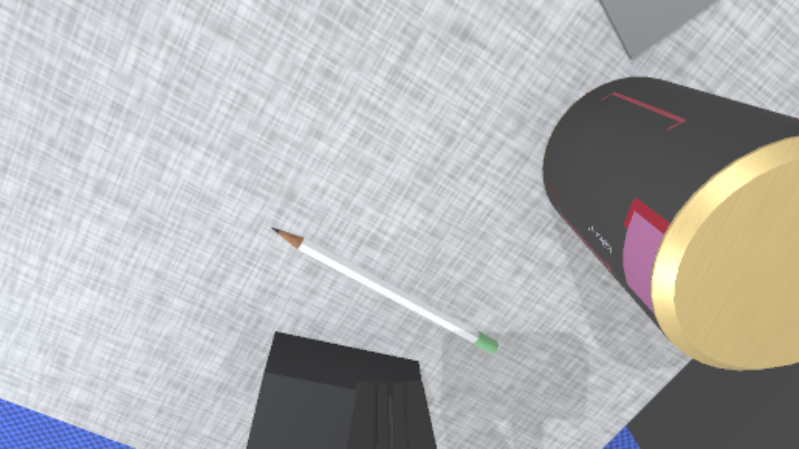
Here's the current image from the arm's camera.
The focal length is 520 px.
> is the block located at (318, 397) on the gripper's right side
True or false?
False
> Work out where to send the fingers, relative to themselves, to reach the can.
Right 8.7 cm, up 3.5 cm, forward 3.3 cm
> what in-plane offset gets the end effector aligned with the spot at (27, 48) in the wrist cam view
Left 14.7 cm, up 6.2 cm
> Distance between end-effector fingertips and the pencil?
Approximately 13.9 cm
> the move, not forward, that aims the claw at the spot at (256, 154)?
Left 5.9 cm, up 1.7 cm
